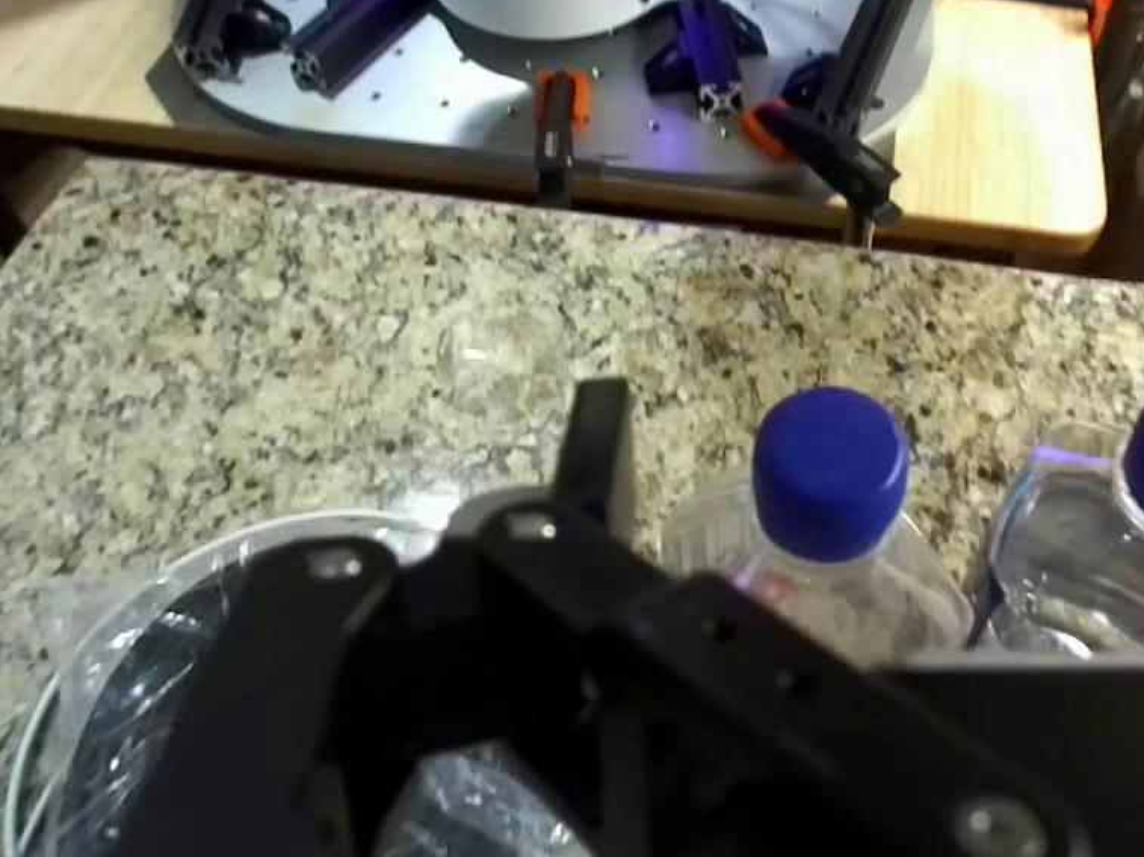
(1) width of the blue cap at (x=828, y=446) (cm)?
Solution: About 2.9 centimeters.
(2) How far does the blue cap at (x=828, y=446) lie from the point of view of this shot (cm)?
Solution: About 21.2 centimeters.
